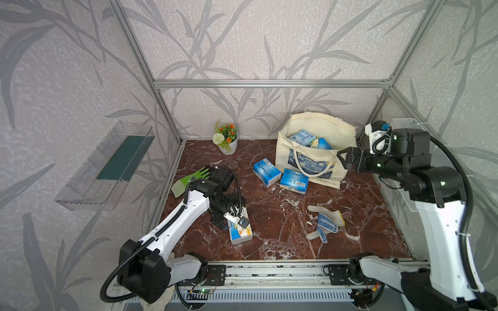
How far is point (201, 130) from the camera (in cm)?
121.6
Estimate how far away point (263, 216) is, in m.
0.906
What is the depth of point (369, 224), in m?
0.891
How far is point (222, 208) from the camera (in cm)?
66.3
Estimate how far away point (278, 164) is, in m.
1.023
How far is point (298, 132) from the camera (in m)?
1.013
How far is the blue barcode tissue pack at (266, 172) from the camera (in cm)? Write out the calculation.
Edges: (256, 161), (277, 182)
Real size ≈ 15.5 cm
Size in pixels = √((277 − 256)² + (182 − 161)²) = 30 px
Focal length ≈ 190 px
Distance = focal length × real size ÷ size in pixels = 190 × 15.5 ÷ 30 = 98.2 cm
